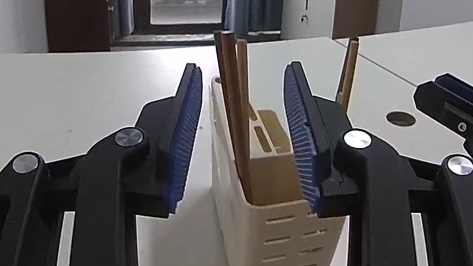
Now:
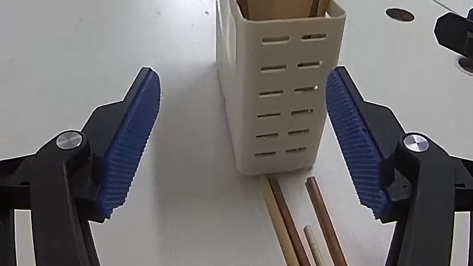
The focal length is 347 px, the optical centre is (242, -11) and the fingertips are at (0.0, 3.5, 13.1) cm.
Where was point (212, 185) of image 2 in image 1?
out of view
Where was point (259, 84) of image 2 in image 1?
[262, 252]
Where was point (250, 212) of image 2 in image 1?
out of view
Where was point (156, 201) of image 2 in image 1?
out of view
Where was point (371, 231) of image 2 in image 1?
out of view
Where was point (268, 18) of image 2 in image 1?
[271, 201]
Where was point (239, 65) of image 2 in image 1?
[241, 235]
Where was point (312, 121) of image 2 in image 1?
out of view
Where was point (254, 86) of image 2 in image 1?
[257, 253]
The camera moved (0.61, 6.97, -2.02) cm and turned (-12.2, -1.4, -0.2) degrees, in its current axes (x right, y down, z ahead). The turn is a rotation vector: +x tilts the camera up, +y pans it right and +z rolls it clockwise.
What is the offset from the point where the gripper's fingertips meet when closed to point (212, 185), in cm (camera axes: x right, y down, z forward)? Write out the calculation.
Match in image 1: out of view, so can't triangulate
Depth by eye ≈ 27.5 cm
Right of the camera ≈ -2.7 cm
Down from the camera ≈ 17.7 cm
Offset = (right, down, depth) − fingertips = (-2.7, 17.7, 27.5) − (0.0, 3.5, 13.1) = (-2.7, 14.2, 14.4) cm
Between the fingers? no
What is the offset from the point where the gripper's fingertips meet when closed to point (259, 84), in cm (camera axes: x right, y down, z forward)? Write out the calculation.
Match in image 1: (262, 252)
Lens distortion: too large to triangulate
Depth by eye ≈ 23.9 cm
Right of the camera ≈ 1.2 cm
Down from the camera ≈ 6.8 cm
Offset = (right, down, depth) − fingertips = (1.2, 6.8, 23.9) − (0.0, 3.5, 13.1) = (1.2, 3.3, 10.8) cm
Between the fingers? no
